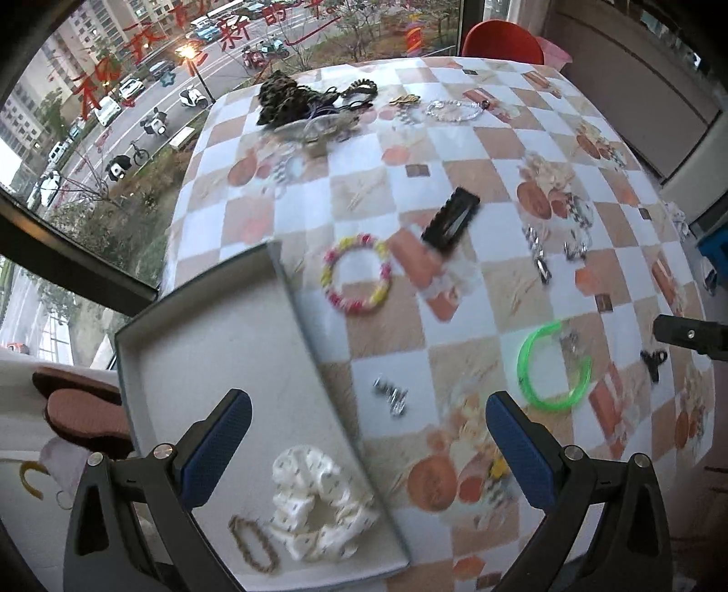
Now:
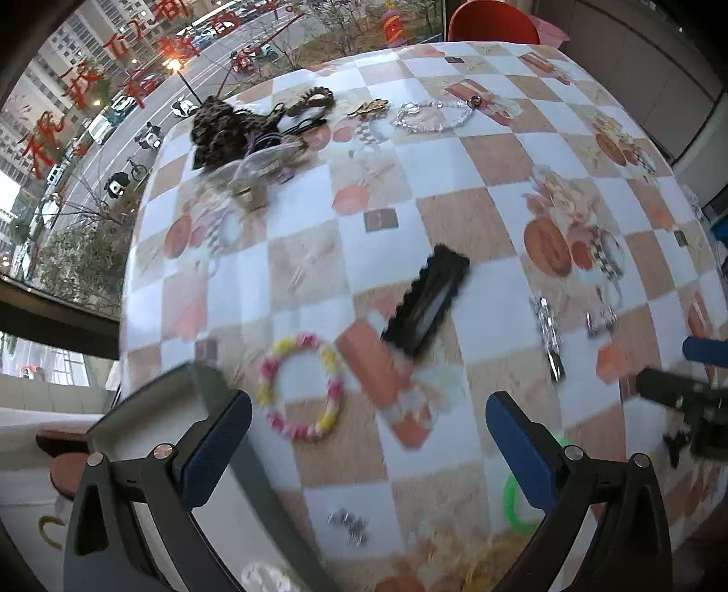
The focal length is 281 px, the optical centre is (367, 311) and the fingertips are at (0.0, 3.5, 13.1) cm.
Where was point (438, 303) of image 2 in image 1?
[459, 222]
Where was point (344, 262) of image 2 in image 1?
[392, 193]
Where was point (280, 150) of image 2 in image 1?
[340, 117]
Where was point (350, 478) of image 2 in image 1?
[393, 347]
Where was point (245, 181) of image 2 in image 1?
[313, 134]
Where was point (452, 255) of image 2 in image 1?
[468, 195]
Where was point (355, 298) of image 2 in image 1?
[400, 215]
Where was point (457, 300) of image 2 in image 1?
[472, 222]
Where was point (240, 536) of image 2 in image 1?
[284, 415]
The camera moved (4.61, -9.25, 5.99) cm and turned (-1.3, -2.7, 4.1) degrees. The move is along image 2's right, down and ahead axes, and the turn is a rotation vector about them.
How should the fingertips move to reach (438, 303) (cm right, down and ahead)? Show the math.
Same point in image 1: (459, 222)
Lens distortion: too large to triangulate
Depth by eye ≈ 18.3 cm
Right of the camera = (x − centre x) × depth ÷ focal length = (438 − 367) × 18.3 ÷ 281 = 4.6 cm
Down from the camera = (y − centre y) × depth ÷ focal length = (303 − 311) × 18.3 ÷ 281 = -0.5 cm
Offset = (right, down, depth) − fingertips = (4.6, -0.5, 18.3) − (0.0, 3.5, 13.1) = (4.6, -4.0, 5.2) cm
Would the fingertips close on that exact spot? no
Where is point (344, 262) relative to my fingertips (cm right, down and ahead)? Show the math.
Same point in image 1: (392, 193)
Lens distortion: too large to triangulate
Depth by eye ≈ 20.6 cm
Right of the camera = (x − centre x) × depth ÷ focal length = (344 − 367) × 20.6 ÷ 281 = -1.7 cm
Down from the camera = (y − centre y) × depth ÷ focal length = (262 − 311) × 20.6 ÷ 281 = -3.6 cm
Offset = (right, down, depth) − fingertips = (-1.7, -3.6, 20.6) − (0.0, 3.5, 13.1) = (-1.7, -7.1, 7.5) cm
Would the fingertips close on that exact spot? no
